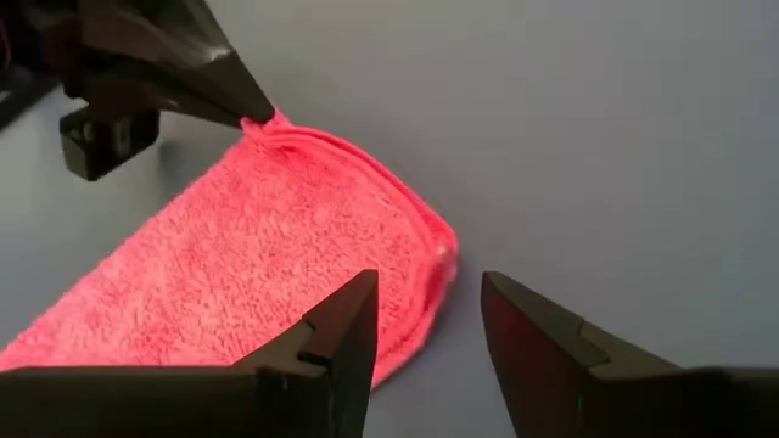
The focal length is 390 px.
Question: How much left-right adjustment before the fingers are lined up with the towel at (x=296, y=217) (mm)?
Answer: 54 mm left

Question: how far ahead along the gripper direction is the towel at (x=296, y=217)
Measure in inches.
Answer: 2.9 in

